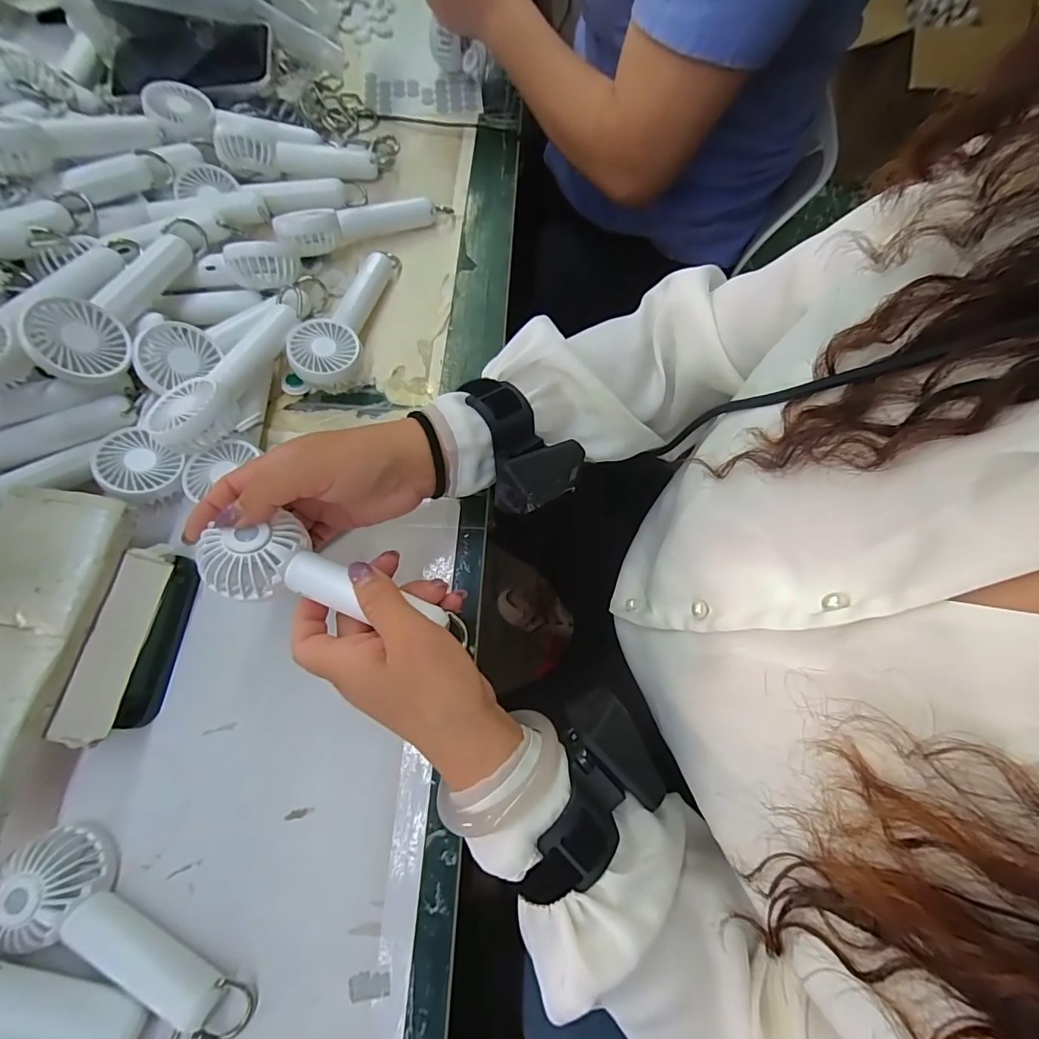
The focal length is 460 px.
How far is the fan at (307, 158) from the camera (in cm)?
46.6
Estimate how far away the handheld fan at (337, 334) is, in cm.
40.8
